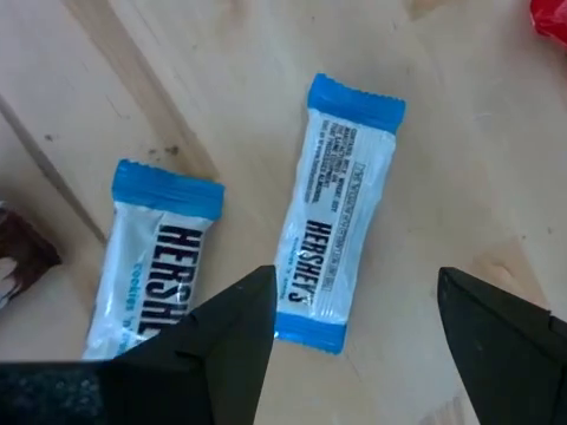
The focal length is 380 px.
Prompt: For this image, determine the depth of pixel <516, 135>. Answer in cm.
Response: 14.1 cm

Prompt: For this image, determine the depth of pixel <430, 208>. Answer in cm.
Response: 14.1 cm

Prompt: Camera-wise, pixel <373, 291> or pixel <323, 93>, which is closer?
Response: pixel <323, 93>

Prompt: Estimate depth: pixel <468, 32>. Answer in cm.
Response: 13.5 cm

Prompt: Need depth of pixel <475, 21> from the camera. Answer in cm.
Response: 13.5 cm

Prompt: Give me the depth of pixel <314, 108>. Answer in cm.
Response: 12.1 cm

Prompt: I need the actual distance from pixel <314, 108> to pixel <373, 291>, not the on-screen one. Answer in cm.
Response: 7.1 cm

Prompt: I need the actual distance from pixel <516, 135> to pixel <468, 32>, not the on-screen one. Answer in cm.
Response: 4.4 cm

